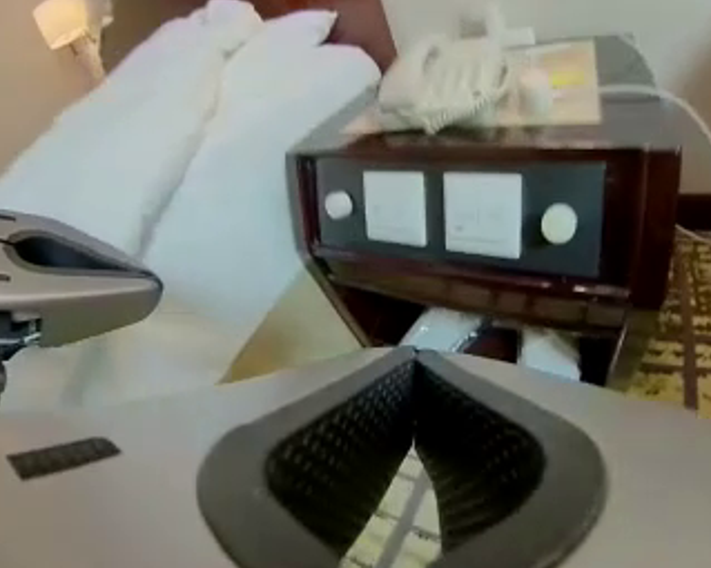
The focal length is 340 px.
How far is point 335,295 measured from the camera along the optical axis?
62.7 centimetres

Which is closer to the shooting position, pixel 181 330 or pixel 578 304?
pixel 578 304

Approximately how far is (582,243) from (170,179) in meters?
0.49

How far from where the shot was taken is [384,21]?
0.63 m

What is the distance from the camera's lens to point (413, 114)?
36.2 cm

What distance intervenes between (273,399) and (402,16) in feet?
2.73

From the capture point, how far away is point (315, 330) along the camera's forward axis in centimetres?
68.9

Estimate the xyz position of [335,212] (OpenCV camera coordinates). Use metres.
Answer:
(-0.029, -0.097, 0.466)

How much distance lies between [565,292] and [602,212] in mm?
98

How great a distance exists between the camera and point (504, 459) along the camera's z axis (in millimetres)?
75

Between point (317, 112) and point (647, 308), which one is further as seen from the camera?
point (317, 112)

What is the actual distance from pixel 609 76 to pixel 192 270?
0.63m

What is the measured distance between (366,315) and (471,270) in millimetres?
340

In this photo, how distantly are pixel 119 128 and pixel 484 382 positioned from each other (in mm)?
519

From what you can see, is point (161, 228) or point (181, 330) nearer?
point (161, 228)

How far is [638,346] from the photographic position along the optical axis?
1.050 ft

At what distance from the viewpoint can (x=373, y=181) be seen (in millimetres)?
416

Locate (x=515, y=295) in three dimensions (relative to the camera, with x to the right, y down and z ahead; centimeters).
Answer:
(18.3, 2.0, 37.2)

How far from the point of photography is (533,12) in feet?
1.49

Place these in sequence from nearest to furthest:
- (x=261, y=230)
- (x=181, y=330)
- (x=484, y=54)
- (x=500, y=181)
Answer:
(x=500, y=181) → (x=484, y=54) → (x=181, y=330) → (x=261, y=230)

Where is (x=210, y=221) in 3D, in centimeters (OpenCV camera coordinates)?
(-20.6, -7.9, 46.4)

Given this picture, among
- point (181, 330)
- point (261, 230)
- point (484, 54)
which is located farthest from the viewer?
point (261, 230)

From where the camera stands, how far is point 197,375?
50.6 centimetres
